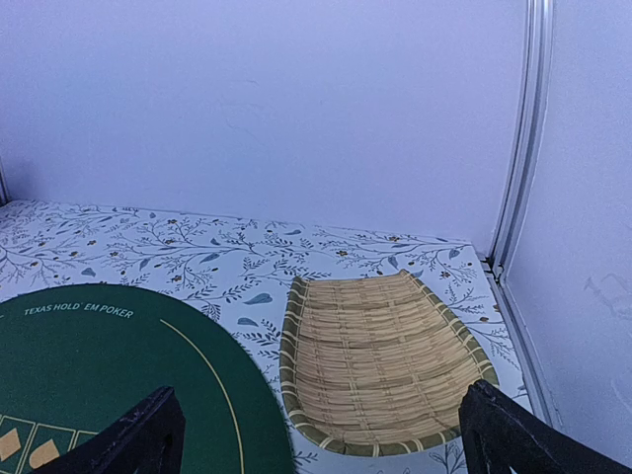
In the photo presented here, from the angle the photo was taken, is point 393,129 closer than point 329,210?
Yes

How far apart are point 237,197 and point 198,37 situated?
26.9 cm

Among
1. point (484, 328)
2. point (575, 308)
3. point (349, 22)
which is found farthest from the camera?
point (349, 22)

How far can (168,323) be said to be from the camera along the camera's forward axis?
316 mm

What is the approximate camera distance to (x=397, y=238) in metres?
0.496

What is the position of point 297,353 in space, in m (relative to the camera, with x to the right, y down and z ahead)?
(-0.016, 0.094, 0.259)

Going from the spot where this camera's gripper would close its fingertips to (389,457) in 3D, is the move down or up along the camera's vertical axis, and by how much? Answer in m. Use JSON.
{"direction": "down", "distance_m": 0.105}

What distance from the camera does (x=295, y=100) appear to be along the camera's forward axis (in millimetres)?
453

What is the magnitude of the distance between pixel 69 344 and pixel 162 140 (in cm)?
36.9

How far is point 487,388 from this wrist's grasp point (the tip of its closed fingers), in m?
0.050

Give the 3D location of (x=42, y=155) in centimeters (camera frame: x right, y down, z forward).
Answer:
(-63.7, -18.5, 58.3)

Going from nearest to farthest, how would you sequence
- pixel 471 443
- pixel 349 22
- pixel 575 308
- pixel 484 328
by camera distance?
pixel 471 443
pixel 575 308
pixel 484 328
pixel 349 22

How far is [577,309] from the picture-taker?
0.260 m

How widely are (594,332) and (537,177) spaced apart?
0.241m

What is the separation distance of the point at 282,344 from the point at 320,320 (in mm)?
57

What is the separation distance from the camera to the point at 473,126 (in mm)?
420

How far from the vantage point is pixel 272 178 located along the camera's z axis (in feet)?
1.681

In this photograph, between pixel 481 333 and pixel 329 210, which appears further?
pixel 329 210

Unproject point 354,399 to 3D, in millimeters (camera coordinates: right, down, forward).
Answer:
(28, 127, 238)

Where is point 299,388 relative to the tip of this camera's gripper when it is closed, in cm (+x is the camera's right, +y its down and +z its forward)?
(-1.5, 5.9, 13.4)

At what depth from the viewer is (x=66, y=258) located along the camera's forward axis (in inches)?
16.55

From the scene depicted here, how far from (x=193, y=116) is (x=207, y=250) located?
218mm

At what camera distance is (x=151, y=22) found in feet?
1.402

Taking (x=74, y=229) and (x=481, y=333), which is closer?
(x=481, y=333)

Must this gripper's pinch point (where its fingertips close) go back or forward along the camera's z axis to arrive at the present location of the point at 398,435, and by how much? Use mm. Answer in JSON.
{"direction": "forward", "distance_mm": 103}

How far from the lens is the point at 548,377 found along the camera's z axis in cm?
27.8

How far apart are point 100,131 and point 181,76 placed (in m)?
0.219
